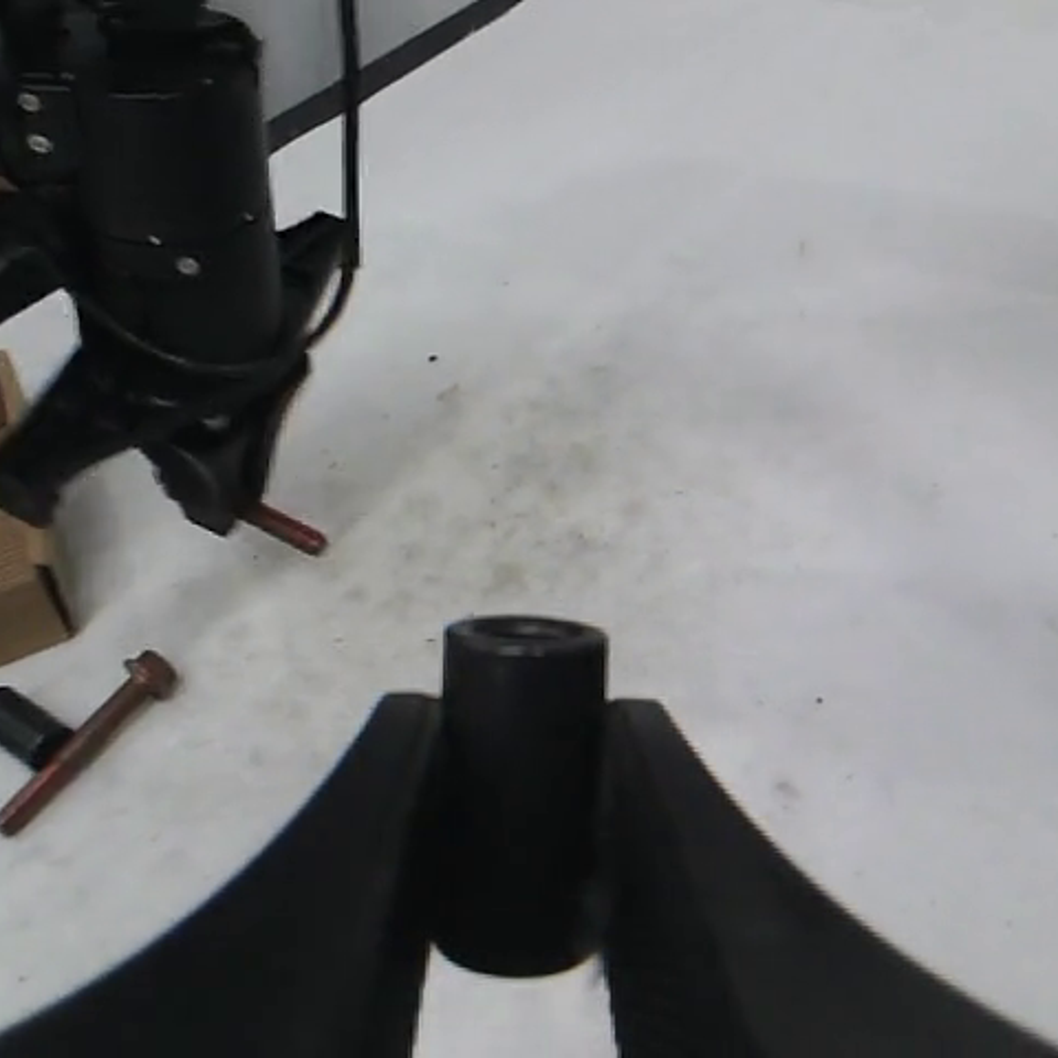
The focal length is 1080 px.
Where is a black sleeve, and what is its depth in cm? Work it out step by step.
Pixel: (523, 805)
Endpoints: (509, 978), (526, 619)
Size in the image = sqrt((526 - 509)^2 + (978 - 619)^2) = 359 px
Actual size: about 3.6 cm
Depth = focal length * actual size / size in the image = 1080 * 3.6 / 359 = 10.8 cm
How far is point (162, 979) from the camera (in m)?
0.07
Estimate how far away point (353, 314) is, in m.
0.57
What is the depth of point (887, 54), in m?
0.73
